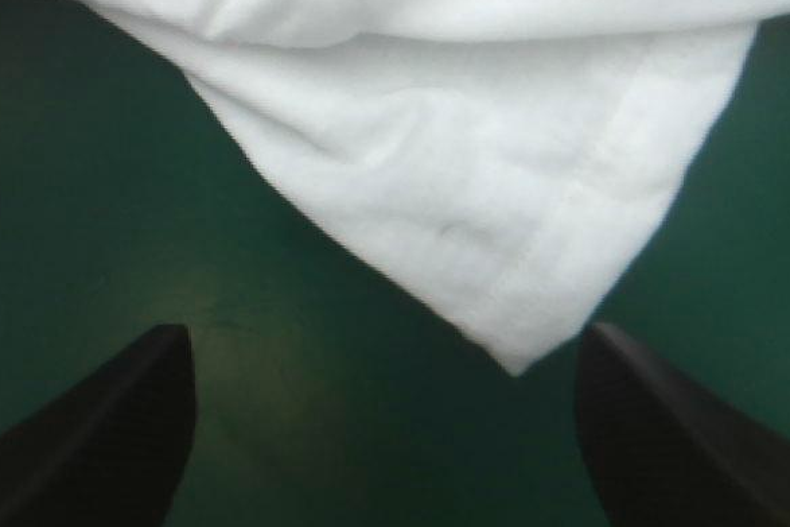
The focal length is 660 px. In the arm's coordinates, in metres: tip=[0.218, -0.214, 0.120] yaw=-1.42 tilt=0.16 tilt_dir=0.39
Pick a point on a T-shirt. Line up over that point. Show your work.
T-shirt: at (498, 244)
Where the gripper would land: (395, 297)
Gap right in the picture ≈ 0.023 m
Gap up in the picture ≈ 0.015 m
Picture right, in the arm's axes = (cos(yaw), sin(yaw)) = (cos(-1.42), sin(-1.42)) = (0.150, -0.989)
Picture up, in the arm's axes = (-sin(yaw), cos(yaw)) = (0.989, 0.150)
Move = gap right * picture right + gap up * picture up = 0.023 * (0.150, -0.989) + 0.015 * (0.989, 0.150) = (0.018, -0.020) m
Target = tip + move = (0.218, -0.214) + (0.018, -0.020) = (0.236, -0.234) m
Length of the move = sqrt(0.018^2 + (-0.020)^2) = 0.027 m
Lined up before moving (within 0.02 m)? 0.027 >= 0.02, so no
